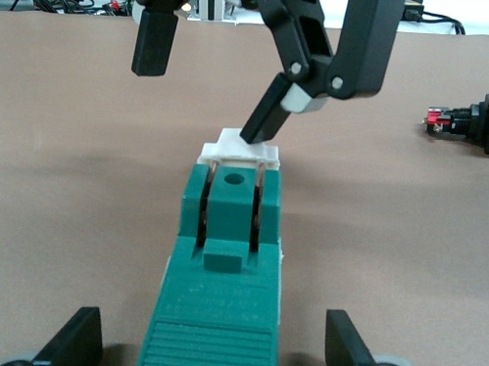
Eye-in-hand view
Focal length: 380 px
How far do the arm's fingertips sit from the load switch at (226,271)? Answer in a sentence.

The separation between the fingertips and the load switch at (226,271) measures 0.037 metres.

